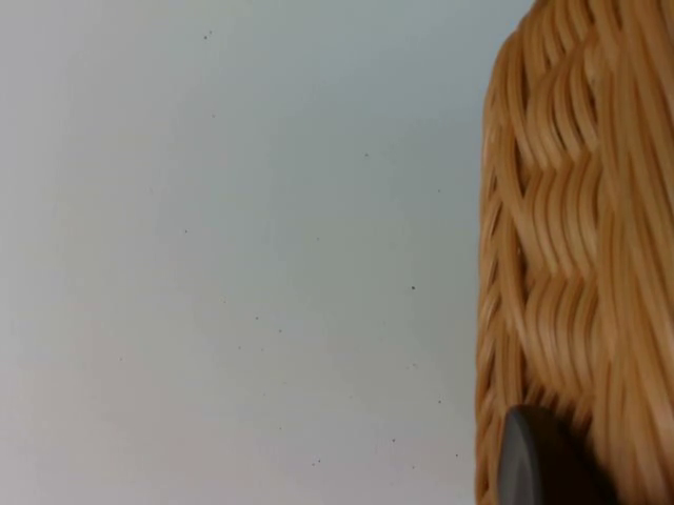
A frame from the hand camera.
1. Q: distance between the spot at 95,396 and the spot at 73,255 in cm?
Best guess: 5.2 cm.
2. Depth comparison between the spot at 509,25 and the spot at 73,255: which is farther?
That would be the spot at 509,25.
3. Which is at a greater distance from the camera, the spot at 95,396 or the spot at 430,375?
The spot at 430,375 sits farther back.
